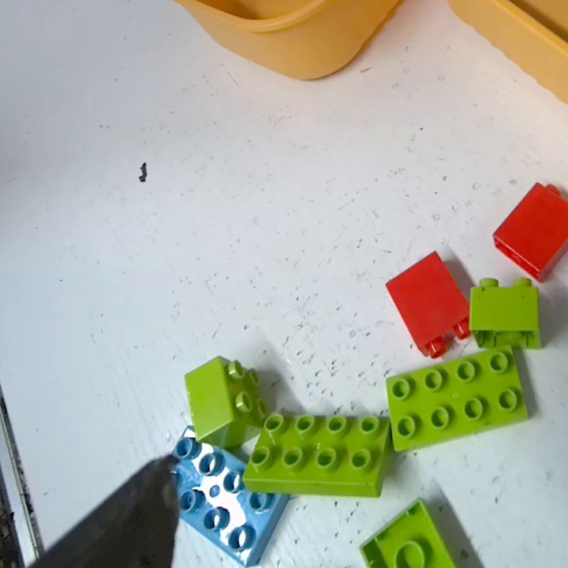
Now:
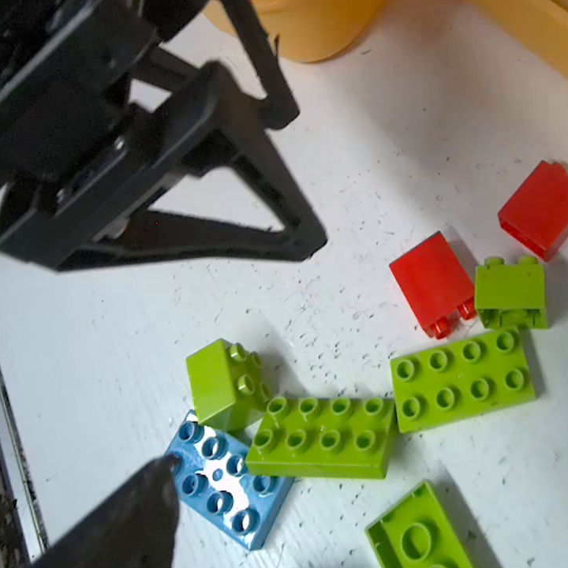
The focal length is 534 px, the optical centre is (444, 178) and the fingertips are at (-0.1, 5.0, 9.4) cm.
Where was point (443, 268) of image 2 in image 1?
[439, 288]
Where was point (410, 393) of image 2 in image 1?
[405, 412]
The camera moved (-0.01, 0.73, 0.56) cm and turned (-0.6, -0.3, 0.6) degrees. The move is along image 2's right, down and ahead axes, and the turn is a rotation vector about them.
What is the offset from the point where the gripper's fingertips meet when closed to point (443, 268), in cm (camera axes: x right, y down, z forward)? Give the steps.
Match in image 1: (439, 288)
Lens distortion: small, but non-square pixels can throw off triangulation
Depth by eye ≈ 26.6 cm
Right of the camera ≈ -0.1 cm
Down from the camera ≈ 4.2 cm
Offset = (right, down, depth) - fingertips = (-0.1, 4.2, 26.6) - (-0.1, 5.0, 9.4) = (0.0, -0.8, 17.2) cm
Would closing now pinch that exact spot? no
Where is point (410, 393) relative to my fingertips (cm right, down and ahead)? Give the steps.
Match in image 1: (405, 412)
Lens distortion: small, but non-square pixels can throw off triangulation
Depth by eye ≈ 24.6 cm
Right of the camera ≈ -1.6 cm
Down from the camera ≈ 9.3 cm
Offset = (right, down, depth) - fingertips = (-1.6, 9.3, 24.6) - (-0.1, 5.0, 9.4) = (-1.5, 4.3, 15.2) cm
Would closing now pinch that exact spot? no
